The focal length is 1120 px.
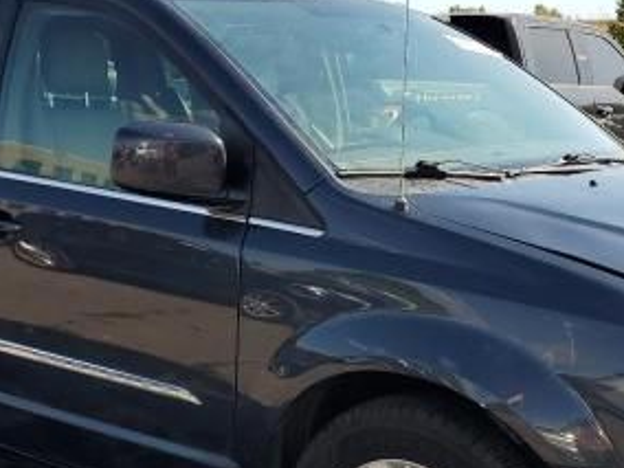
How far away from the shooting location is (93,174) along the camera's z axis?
132 inches

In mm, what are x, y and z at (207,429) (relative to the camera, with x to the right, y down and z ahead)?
(-292, 547, 3124)

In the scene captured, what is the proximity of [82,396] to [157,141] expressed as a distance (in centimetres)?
92

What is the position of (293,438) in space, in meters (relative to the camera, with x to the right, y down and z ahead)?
(-0.05, 0.55, 3.01)

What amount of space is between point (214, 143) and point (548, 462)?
3.84ft

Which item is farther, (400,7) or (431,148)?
(400,7)

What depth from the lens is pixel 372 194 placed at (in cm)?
290

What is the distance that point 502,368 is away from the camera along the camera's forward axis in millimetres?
2534

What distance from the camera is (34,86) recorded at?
141 inches

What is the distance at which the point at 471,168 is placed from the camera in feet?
10.7

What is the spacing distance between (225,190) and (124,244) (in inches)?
15.2

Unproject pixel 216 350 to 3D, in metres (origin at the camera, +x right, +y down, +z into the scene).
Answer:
(-0.26, 0.32, 3.06)

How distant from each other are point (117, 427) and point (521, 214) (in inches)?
54.1

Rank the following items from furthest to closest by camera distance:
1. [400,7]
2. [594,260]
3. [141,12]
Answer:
[400,7] > [141,12] > [594,260]

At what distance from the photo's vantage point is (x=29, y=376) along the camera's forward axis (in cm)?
355

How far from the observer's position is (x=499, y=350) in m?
2.55

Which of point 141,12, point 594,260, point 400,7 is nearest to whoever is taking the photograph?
point 594,260

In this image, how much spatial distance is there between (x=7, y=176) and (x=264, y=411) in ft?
3.97

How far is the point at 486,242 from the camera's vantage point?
2.67m

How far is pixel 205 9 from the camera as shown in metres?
3.41

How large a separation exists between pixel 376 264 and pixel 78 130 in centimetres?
118

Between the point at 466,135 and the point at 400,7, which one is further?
the point at 400,7

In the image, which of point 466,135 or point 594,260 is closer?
point 594,260
